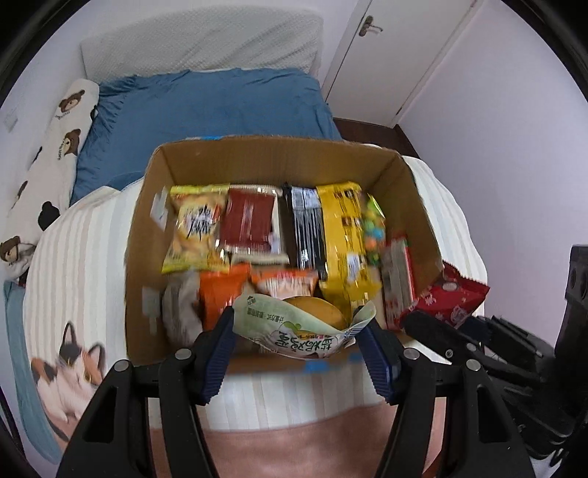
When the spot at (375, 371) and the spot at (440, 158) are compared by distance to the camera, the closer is the spot at (375, 371).
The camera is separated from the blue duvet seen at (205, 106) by 842 millimetres.
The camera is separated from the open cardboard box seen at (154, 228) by 238 millimetres.
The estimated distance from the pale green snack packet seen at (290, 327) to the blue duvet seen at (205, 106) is 1099 millimetres.
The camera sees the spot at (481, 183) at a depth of 1214 millimetres.
